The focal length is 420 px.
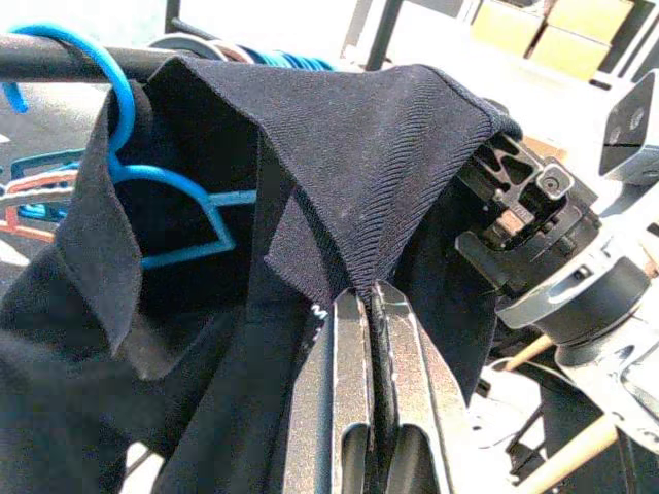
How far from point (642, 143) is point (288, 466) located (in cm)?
15.9

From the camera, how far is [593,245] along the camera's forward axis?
15.7cm

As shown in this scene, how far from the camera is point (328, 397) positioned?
69mm

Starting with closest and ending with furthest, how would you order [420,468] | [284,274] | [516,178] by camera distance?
[420,468] → [284,274] → [516,178]

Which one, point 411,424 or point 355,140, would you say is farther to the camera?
point 355,140

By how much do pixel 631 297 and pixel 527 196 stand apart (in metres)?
0.056

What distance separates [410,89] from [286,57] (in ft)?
0.532

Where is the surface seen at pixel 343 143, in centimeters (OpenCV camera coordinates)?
(0.3, -3.1, 12.7)

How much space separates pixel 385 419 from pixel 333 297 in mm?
43

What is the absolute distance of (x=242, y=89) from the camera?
139 millimetres

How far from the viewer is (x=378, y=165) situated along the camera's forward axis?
0.120 m

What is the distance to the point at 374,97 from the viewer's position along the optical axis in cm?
14.4

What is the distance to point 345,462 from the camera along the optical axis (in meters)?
0.064

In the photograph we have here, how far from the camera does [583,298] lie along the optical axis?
6.38 inches

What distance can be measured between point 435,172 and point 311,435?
3.44 inches

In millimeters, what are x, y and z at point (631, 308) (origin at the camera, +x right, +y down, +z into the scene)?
(114, 24, 160)

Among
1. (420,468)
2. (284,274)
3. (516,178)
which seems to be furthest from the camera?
(516,178)

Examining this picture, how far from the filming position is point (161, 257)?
19.7 centimetres

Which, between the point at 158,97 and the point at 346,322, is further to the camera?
the point at 158,97

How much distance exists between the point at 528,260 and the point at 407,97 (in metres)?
0.079

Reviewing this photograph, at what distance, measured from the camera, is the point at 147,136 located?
0.173 m

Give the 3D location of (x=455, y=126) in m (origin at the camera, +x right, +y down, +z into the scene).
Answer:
(0.040, -0.039, 0.138)

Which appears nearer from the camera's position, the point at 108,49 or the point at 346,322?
the point at 346,322
